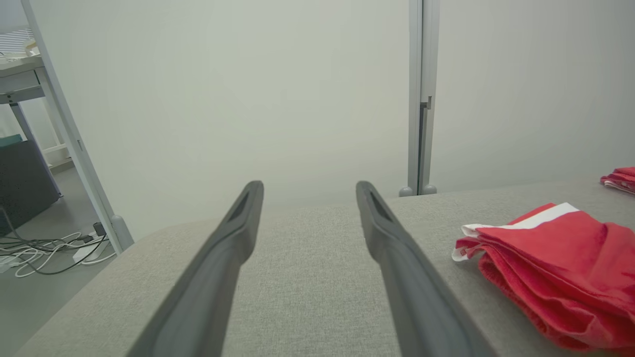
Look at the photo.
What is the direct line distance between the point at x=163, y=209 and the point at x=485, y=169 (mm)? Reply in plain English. The actual distance between the point at x=163, y=209 and the point at x=485, y=169 is close to 1029 mm.
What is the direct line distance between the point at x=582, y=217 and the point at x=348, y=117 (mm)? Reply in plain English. The actual distance between the point at x=582, y=217 and the point at x=348, y=117 is close to 518 mm.
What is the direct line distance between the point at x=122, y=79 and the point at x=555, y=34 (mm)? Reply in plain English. The actual distance between the point at x=122, y=79 and the point at x=555, y=34 is close to 1142 mm.
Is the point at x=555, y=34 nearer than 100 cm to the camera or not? Yes.
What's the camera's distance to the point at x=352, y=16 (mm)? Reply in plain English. From where the picture was taken, the point at x=352, y=16 is about 590 mm away.
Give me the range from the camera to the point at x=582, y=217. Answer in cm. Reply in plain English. Along the camera's viewing axis, the point at x=582, y=217 is 23.6 cm out.
